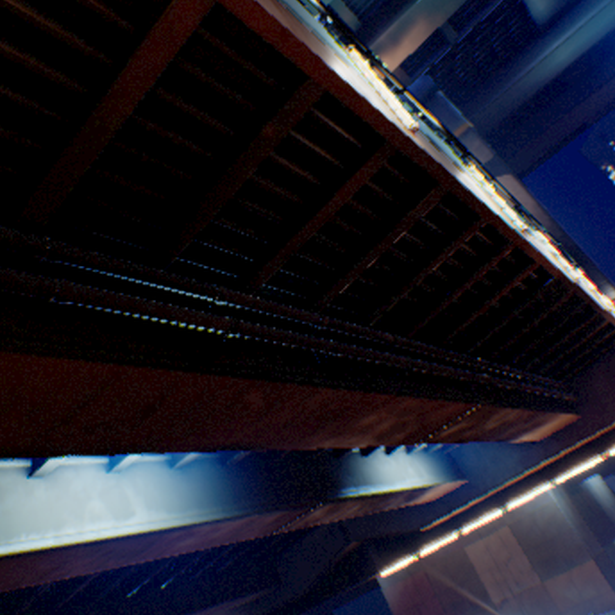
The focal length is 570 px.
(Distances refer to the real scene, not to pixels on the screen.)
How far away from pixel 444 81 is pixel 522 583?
27979 millimetres

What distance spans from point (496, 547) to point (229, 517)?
2581 centimetres

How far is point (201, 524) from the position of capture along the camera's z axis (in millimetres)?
13374

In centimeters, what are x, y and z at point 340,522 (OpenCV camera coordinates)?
(146, 1028, 2944)

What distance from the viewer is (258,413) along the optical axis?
29.6ft

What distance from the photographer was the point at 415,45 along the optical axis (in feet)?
81.0

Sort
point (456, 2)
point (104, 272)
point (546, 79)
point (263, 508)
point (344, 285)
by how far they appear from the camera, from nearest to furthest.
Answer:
point (104, 272) < point (344, 285) < point (263, 508) < point (456, 2) < point (546, 79)

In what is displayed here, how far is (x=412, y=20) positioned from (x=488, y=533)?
28153 millimetres

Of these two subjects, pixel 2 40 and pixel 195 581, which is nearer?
pixel 2 40

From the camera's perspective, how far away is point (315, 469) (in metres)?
17.8

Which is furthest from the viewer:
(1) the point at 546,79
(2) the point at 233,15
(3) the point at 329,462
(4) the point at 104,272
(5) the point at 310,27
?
(1) the point at 546,79

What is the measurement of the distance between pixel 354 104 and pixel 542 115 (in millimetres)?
36015

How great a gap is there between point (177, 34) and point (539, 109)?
38.4m

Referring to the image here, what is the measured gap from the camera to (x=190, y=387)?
720cm

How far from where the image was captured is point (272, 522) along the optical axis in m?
16.7

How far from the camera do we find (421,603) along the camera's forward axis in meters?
36.9

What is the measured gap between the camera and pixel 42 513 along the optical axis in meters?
10.3

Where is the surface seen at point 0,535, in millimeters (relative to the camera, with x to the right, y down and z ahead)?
(-5093, 3713, 9538)

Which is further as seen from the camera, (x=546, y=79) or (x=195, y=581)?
(x=546, y=79)

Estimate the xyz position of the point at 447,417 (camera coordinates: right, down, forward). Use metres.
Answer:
(3.38, 2.61, 14.82)

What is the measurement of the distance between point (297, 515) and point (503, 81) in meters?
26.7

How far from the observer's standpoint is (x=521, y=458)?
2506 centimetres

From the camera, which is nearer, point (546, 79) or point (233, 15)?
point (233, 15)
